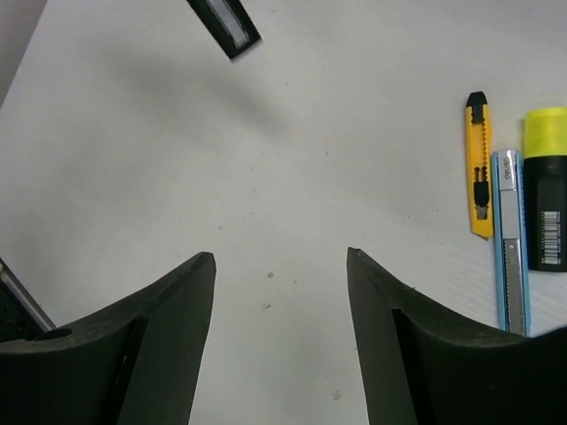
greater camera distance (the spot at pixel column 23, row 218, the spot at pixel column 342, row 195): the spot at pixel column 23, row 218
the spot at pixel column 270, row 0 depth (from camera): 14.8 inches
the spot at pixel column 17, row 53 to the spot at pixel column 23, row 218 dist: 11.1 inches
